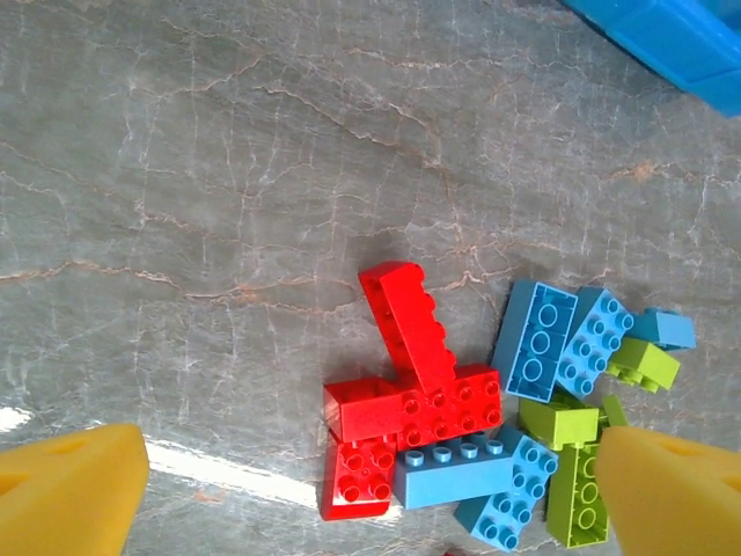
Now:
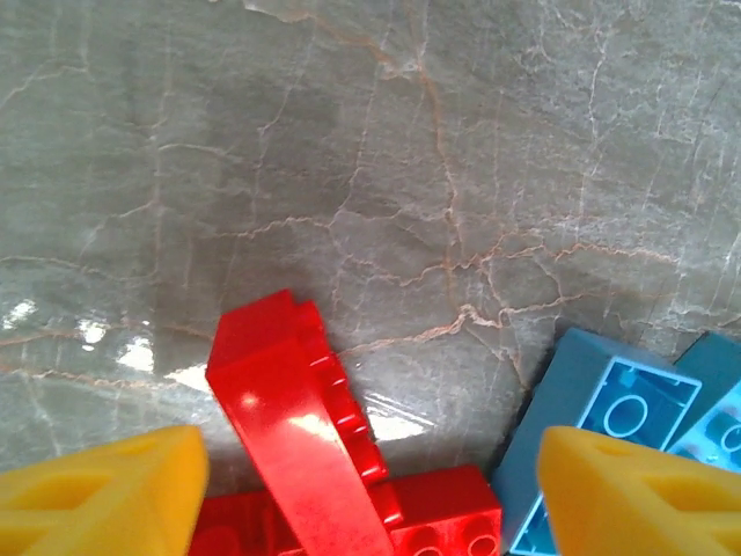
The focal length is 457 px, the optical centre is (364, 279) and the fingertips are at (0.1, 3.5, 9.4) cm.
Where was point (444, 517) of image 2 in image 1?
[472, 375]
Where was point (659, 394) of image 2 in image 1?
[560, 304]
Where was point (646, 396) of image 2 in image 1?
[555, 305]
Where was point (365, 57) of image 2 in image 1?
[417, 159]
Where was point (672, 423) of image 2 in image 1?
[569, 320]
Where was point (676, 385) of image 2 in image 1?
[566, 298]
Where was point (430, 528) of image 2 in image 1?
[466, 381]
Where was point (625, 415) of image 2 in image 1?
[547, 315]
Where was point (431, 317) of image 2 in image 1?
[451, 277]
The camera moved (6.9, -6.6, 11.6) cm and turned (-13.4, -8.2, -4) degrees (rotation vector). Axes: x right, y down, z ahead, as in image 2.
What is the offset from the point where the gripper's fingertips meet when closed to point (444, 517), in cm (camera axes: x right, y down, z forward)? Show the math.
Match in image 1: (472, 375)
Lens distortion: small
Corrected for the turn = (472, 375) rotated by (13.4, 8.2, 4) degrees = (537, 278)
Parallax in y = 278 - 517 = -239 px
Pixels from centre = 278 - 279 = -1 px
Depth = (focal length * move down - pixels from centre * move ahead) / parallax = (457 * (-6.6) - (-1) * 11.6) / (-239) = (-3016.2 - (-11.6)) / (-239) = -3004.6 / (-239) = 12.6 cm
Right of the camera = (x - centre x) * depth / focal length = (444 - 364) * 12.6 / 457 = 2.2 cm
Down from the camera = (y - centre y) * depth / focal length = (517 - 279) * 12.6 / 457 = 6.6 cm
From the fingertips = (right, down, depth) - fingertips = (2.2, 6.6, 12.6) - (0.1, 3.5, 9.4) = (2.1, 3.1, 3.2) cm
Between the fingers? no
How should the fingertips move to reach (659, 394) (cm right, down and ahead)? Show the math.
Match in image 1: (560, 304)
Lens distortion: small
Corrected for the turn = (560, 304) rotated by (13.4, 8.2, 4) degrees = (648, 211)
Parallax in y = 211 - 394 = -183 px
Pixels from centre = 211 - 279 = -68 px
Depth = (focal length * move down - pixels from centre * move ahead) / parallax = (457 * (-6.6) - (-68) * 11.6) / (-183) = (-3016.2 - (-788.8)) / (-183) = -2227.4 / (-183) = 12.2 cm
Right of the camera = (x - centre x) * depth / focal length = (659 - 364) * 12.2 / 457 = 7.9 cm
Down from the camera = (y - centre y) * depth / focal length = (394 - 279) * 12.2 / 457 = 3.1 cm
From the fingertips = (right, down, depth) - fingertips = (7.9, 3.1, 12.2) - (0.1, 3.5, 9.4) = (7.8, -0.4, 2.8) cm
Between the fingers? no
